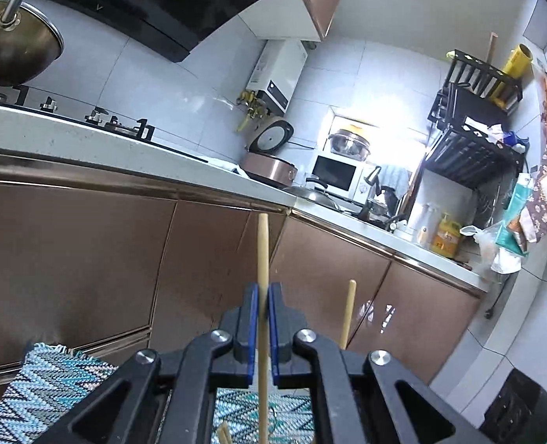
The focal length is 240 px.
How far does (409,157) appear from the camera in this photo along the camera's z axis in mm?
1335

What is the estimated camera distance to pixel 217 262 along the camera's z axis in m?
0.63

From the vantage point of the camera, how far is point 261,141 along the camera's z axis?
140.8cm

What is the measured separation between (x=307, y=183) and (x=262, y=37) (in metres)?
0.94

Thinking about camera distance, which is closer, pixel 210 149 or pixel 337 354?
pixel 337 354

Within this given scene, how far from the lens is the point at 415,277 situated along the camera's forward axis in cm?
76.9

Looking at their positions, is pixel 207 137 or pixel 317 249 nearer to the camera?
pixel 317 249

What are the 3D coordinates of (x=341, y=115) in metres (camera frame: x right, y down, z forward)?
(0.462, -0.721, 1.471)

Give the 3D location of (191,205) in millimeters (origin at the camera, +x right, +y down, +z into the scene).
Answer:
(-164, -34, 459)

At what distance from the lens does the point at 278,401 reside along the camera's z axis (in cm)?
33.3

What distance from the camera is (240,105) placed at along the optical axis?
1.27 meters

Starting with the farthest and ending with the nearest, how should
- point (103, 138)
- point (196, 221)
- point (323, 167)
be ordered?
point (323, 167) > point (196, 221) > point (103, 138)

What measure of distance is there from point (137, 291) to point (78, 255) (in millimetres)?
161

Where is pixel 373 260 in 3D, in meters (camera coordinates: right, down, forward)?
(0.373, 0.141, 0.836)

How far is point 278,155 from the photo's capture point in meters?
1.58

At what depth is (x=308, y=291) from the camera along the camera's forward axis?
927 millimetres

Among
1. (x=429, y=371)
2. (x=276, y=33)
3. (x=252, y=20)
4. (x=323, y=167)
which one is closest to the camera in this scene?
(x=429, y=371)

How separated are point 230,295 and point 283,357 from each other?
74.8cm

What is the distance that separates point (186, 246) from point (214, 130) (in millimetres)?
892

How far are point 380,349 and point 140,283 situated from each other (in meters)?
0.89

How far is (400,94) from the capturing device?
1.29 meters

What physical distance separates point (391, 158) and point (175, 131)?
4.169ft
